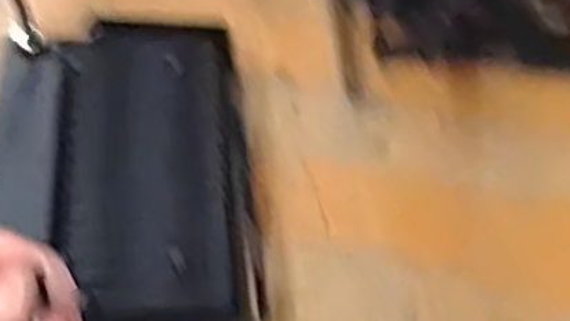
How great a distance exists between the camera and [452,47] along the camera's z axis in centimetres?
52.0

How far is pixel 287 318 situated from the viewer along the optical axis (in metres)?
0.415

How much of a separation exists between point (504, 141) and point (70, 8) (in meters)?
0.262

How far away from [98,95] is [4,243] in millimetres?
153

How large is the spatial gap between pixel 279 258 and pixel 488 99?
0.528 feet

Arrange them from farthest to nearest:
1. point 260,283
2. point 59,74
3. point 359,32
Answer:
1. point 359,32
2. point 59,74
3. point 260,283

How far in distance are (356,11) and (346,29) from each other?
0.047 ft

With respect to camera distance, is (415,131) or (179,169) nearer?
(179,169)

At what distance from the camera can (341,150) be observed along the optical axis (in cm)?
47.4

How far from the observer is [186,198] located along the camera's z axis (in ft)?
1.427

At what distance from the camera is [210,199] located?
438 millimetres

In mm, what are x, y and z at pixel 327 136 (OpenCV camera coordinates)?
(22, -13, 479)

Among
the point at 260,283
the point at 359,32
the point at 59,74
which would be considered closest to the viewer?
the point at 260,283

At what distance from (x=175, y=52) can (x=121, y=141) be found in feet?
0.202

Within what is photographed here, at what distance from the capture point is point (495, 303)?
43.8 centimetres

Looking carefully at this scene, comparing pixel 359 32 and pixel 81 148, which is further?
pixel 359 32

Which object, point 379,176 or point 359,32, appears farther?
point 359,32

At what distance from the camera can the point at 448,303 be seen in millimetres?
433

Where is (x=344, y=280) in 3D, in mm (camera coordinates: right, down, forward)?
(27, 57, 429)

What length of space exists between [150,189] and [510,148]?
0.193m

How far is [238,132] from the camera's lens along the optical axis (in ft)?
1.527

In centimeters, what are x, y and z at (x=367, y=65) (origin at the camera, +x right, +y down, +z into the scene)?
(4.5, -5.4, 50.8)

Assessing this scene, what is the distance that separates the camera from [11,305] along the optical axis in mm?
299
